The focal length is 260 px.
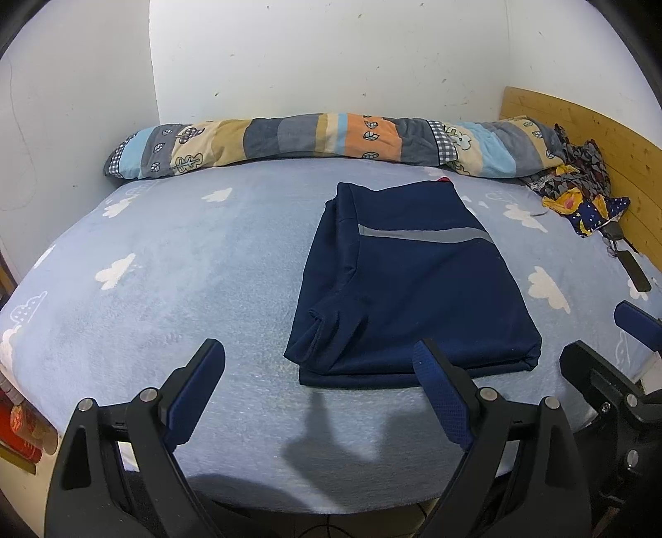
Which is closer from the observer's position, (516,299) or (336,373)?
(336,373)

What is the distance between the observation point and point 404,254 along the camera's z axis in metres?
0.279

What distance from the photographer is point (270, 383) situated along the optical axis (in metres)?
0.206

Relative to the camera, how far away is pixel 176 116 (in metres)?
1.016

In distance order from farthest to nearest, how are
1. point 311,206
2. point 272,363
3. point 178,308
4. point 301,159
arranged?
point 301,159 > point 311,206 > point 178,308 > point 272,363

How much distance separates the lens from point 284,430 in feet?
0.570

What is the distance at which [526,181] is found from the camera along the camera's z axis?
0.631 meters

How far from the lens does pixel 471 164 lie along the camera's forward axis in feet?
2.063

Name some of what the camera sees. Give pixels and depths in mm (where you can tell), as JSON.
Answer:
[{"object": "long patchwork bolster", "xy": [332, 140], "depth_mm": 675}, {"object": "bed", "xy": [166, 290], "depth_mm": 298}, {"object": "navy garment", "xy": [414, 290], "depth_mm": 248}, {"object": "wooden headboard", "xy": [580, 125]}]

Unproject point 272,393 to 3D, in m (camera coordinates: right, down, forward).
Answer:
(-0.041, 0.108, 0.199)

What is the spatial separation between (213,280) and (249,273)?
0.049m

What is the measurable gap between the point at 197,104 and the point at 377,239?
128.0cm

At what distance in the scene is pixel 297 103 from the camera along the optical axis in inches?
40.59

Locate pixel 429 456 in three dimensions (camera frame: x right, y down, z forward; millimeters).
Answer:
(88, 150, 148)

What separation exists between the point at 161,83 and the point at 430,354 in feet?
5.116

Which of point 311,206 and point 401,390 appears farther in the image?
point 311,206

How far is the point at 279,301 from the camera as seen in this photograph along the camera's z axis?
281 mm

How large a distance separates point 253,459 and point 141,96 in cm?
144.4
